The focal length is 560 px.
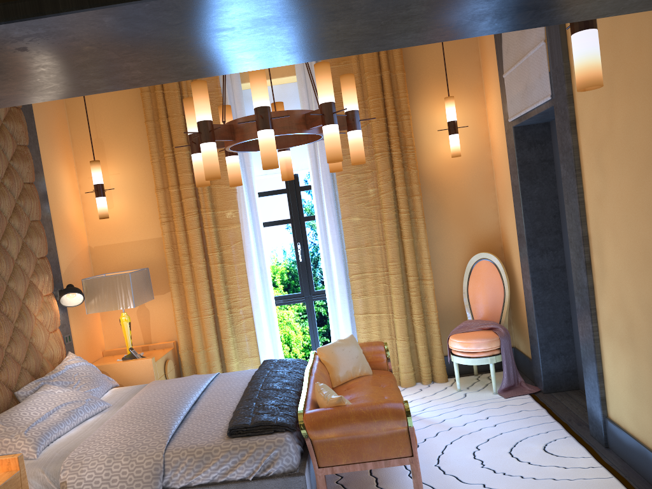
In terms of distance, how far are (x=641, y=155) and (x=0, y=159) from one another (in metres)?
4.04

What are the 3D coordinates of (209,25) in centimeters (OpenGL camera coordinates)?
(-26, 51, -124)

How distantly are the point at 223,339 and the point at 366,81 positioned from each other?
268 centimetres

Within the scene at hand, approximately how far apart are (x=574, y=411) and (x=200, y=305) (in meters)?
3.23

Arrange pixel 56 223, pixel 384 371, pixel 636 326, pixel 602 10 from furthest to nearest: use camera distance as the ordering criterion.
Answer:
1. pixel 56 223
2. pixel 384 371
3. pixel 636 326
4. pixel 602 10

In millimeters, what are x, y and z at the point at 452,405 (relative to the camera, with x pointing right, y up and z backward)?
(1027, -1210, -4588)

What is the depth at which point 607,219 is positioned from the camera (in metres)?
3.15

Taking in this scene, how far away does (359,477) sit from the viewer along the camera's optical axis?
140 inches

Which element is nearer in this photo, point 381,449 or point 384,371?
point 381,449

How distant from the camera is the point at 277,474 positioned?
118 inches

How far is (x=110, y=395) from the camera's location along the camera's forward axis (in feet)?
14.3

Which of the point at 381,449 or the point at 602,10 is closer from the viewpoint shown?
the point at 602,10

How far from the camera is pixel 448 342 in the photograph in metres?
4.93

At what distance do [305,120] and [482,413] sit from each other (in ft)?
8.64

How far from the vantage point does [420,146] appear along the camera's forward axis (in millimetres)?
5264

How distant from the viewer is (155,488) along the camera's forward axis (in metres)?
2.94

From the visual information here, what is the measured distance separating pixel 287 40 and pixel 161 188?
13.1ft

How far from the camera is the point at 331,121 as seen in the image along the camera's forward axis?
303 cm

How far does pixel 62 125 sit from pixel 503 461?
4.65 m

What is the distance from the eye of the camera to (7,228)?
403 centimetres

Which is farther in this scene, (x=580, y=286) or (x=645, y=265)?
(x=580, y=286)

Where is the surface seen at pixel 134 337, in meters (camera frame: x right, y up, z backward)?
(-1.85, -0.79, -5.47)

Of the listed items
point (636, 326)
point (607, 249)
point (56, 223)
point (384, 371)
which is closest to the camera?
point (636, 326)
